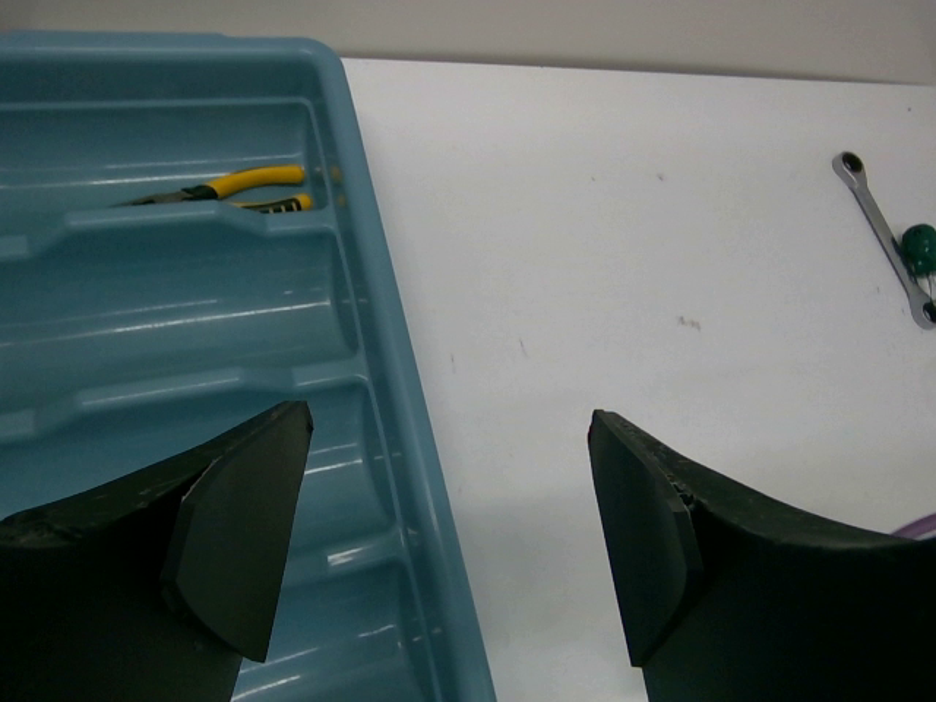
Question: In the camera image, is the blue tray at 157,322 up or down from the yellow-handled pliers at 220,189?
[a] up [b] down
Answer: [b] down

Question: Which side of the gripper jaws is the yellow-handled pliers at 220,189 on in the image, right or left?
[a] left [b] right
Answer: [a] left

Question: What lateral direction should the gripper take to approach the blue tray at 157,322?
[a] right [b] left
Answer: [b] left

